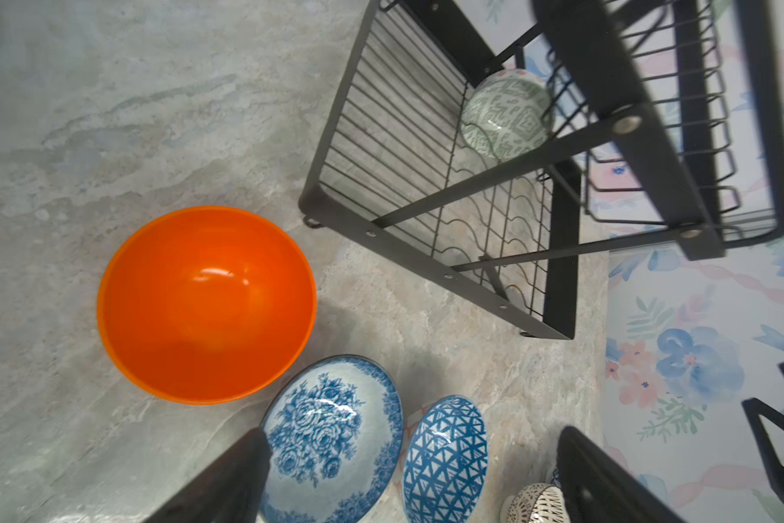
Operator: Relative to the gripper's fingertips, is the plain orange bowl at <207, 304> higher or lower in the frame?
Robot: higher
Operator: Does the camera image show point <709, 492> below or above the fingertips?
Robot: below
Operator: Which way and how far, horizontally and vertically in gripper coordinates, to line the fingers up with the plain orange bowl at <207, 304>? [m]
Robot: 0.144 left, then 0.025 down
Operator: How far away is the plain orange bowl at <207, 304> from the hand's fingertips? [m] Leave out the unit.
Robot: 0.189
